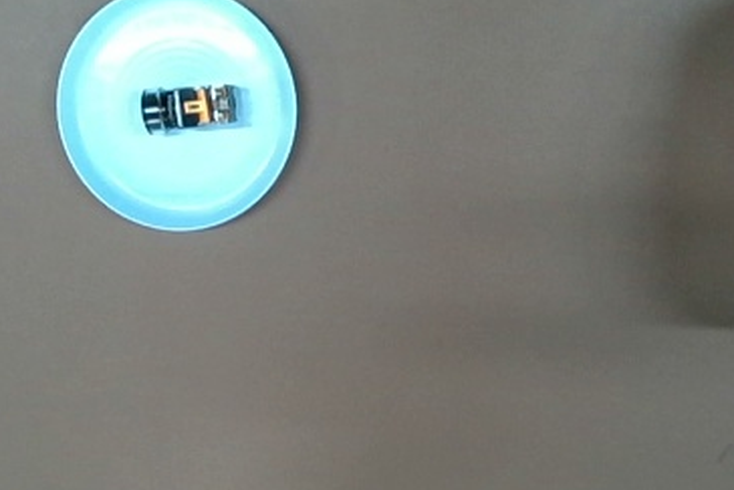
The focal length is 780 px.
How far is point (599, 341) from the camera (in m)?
0.629
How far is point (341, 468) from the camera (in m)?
0.665
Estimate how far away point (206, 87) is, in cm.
58.7
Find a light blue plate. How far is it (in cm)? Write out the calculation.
Location: (168, 37)
Edge pixels: (90, 20), (262, 193)
Apparent size = sqrt((262 - 90)**2 + (193 - 20)**2) = 244 px
Physical size ~ 18.4 cm
Distance = focal length * physical size / apparent size = 780 * 18.4 / 244 = 58.8 cm
